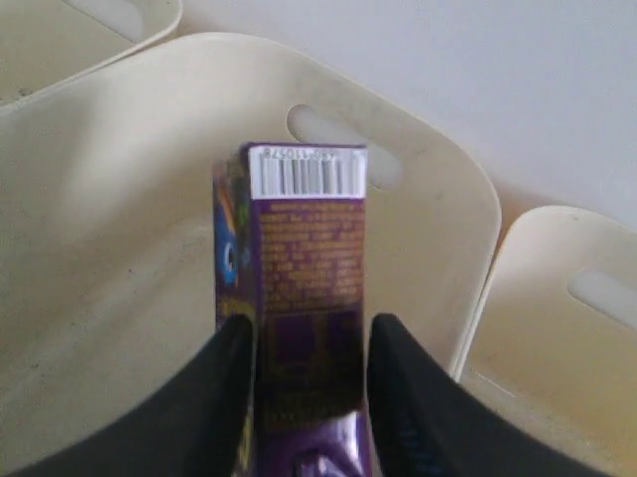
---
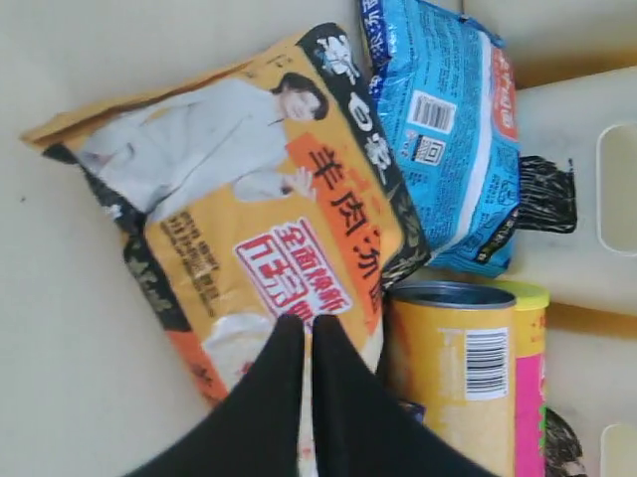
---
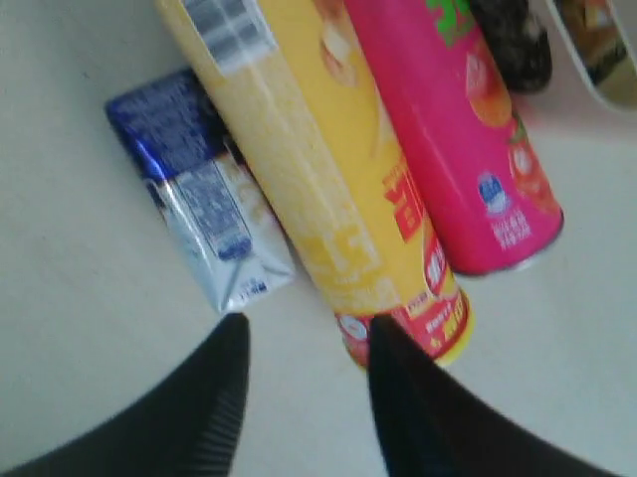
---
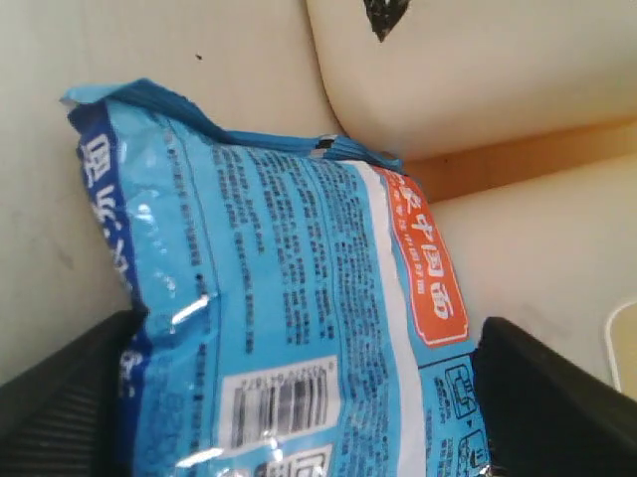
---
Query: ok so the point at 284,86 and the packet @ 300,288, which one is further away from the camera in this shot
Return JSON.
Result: {"answer": "point at 284,86"}
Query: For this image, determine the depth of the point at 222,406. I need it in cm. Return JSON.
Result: {"answer_cm": 10.5}
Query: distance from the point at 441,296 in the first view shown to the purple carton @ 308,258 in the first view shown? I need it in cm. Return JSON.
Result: {"answer_cm": 12.0}
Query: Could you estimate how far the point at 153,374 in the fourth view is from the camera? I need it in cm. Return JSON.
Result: {"answer_cm": 10.2}
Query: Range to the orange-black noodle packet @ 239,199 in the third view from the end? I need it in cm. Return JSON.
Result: {"answer_cm": 15.8}
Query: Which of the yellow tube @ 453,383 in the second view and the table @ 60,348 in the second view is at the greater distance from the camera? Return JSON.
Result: {"answer": "yellow tube"}
